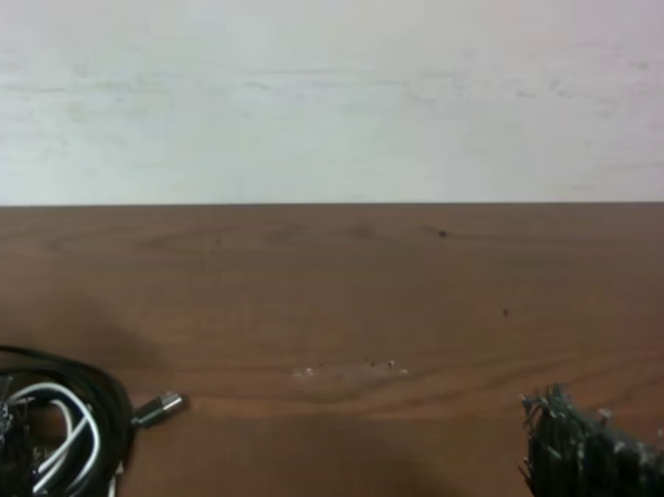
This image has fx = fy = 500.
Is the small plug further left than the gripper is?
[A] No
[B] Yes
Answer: [B]
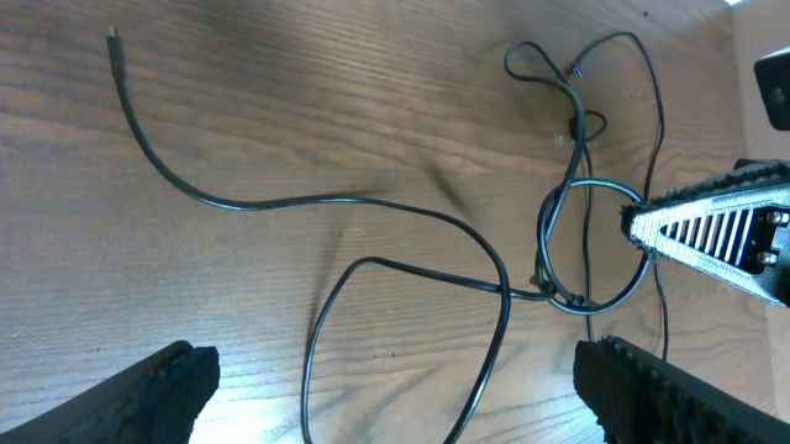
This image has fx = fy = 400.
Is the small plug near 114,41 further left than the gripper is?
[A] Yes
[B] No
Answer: [A]
